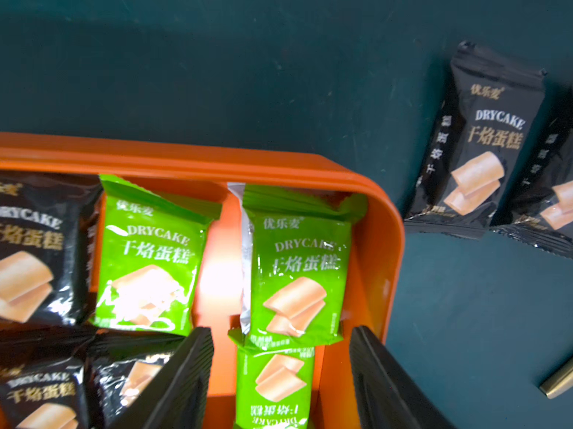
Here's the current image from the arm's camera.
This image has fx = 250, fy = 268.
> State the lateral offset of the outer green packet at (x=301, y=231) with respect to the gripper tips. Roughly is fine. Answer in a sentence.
The TCP must translate sideways to align with the outer green packet at (x=301, y=231), by 8 millimetres right.
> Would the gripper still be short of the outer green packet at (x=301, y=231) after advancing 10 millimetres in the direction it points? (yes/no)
yes
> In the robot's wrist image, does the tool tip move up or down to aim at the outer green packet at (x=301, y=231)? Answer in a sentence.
In the wrist camera image, pointing straight at the outer green packet at (x=301, y=231) requires the gripper to move up.
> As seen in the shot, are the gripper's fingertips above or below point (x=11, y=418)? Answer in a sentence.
In the shot, the gripper's fingertips are above point (x=11, y=418).
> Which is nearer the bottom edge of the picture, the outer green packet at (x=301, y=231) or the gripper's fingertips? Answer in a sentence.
The gripper's fingertips are nearer the bottom of the picture than the outer green packet at (x=301, y=231).
